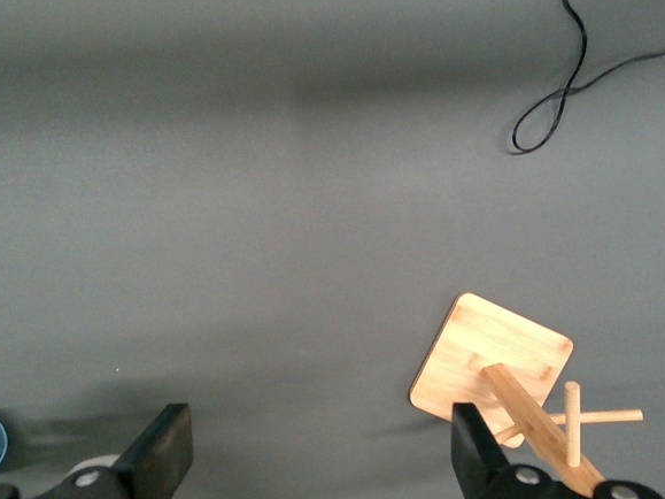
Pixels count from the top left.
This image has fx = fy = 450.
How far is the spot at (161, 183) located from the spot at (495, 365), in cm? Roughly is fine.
47 cm
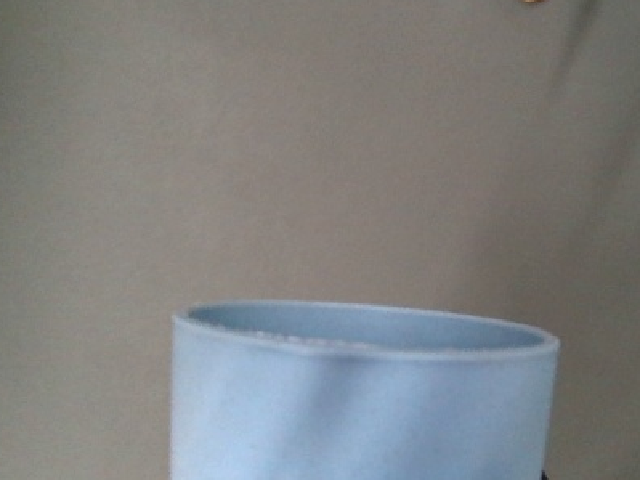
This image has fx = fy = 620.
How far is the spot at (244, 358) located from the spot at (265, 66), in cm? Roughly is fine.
42 cm
